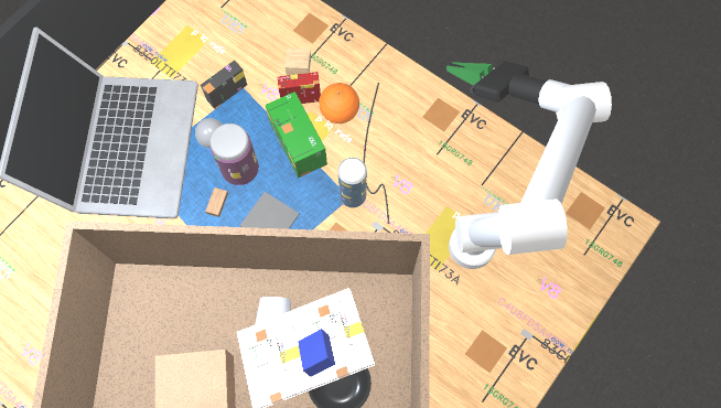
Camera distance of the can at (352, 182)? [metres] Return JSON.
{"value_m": 1.28}
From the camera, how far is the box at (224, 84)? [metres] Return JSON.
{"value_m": 1.43}
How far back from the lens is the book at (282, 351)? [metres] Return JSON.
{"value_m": 1.21}
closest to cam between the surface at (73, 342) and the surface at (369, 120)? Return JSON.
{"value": "surface at (73, 342)"}
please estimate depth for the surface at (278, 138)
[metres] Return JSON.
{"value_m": 1.44}
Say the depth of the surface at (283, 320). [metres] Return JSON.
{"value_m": 1.24}
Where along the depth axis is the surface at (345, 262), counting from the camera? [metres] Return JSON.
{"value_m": 1.29}
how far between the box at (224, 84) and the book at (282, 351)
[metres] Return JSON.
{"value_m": 0.56}
